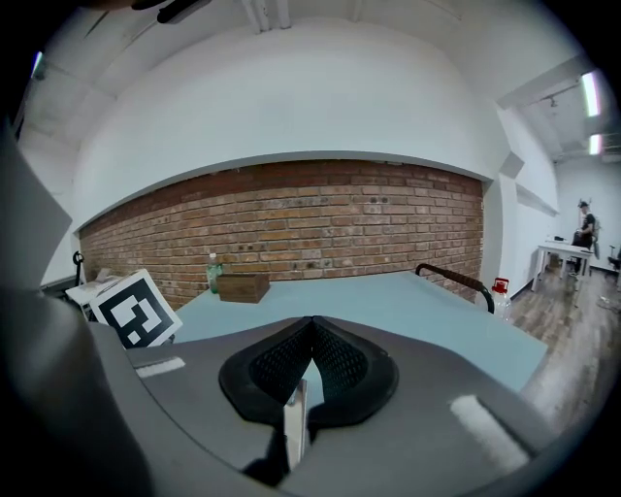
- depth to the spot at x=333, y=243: 79.5 centimeters
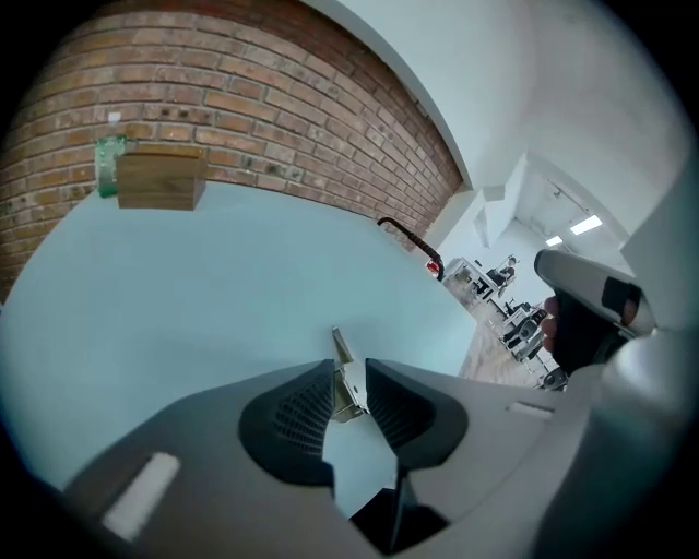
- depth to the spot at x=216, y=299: 17.6 centimeters
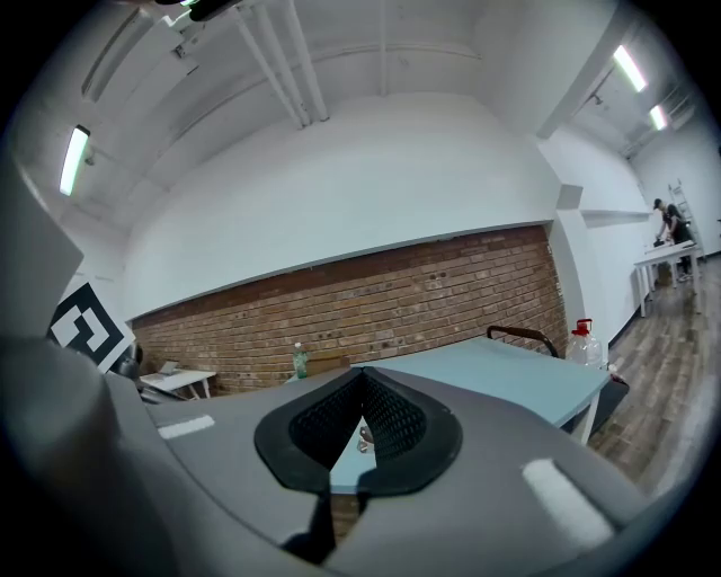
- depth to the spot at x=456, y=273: 99.8 centimeters
